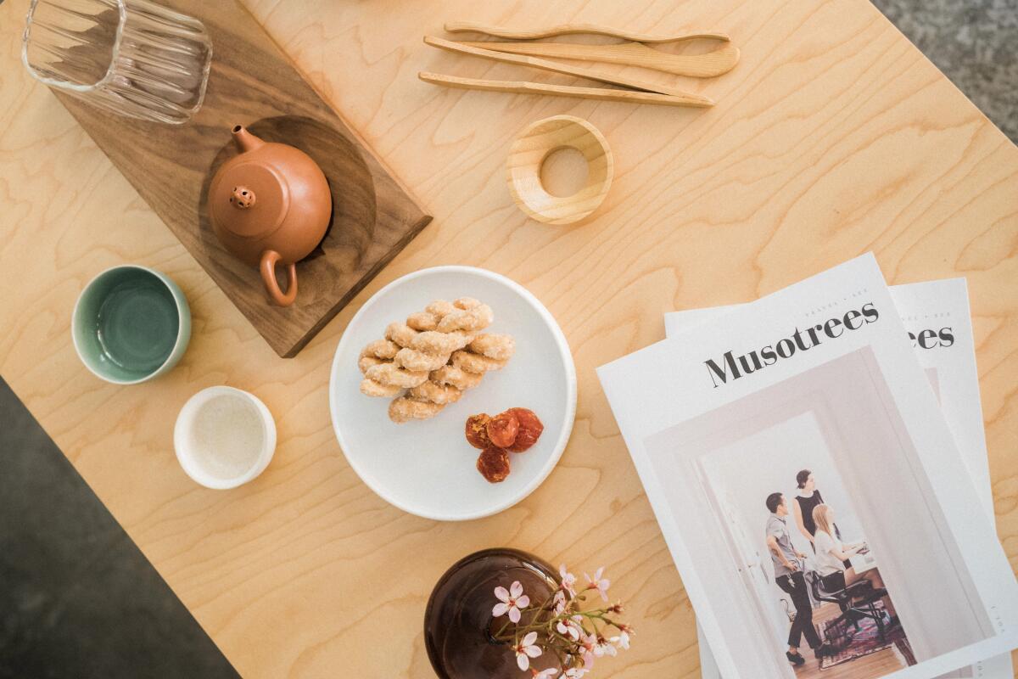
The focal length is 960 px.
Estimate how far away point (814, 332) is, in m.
0.57
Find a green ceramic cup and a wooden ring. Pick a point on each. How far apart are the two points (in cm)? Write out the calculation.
Green ceramic cup: at (131, 324), depth ~ 65.1 cm
Wooden ring: at (540, 151), depth ~ 60.6 cm
Offset in the image plane ~ 29.8 cm
Depth offset = 65.1 - 60.6 = 4.5 cm
Straight-line distance = sqrt(offset in the image plane**2 + depth offset**2) = sqrt(29.8**2 + 4.5**2) = 30.1 cm
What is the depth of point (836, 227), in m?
0.58
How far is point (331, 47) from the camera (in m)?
0.64
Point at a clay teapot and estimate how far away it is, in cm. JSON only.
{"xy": [270, 209], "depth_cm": 58.4}
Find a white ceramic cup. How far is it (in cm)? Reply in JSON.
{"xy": [224, 437], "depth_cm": 64.1}
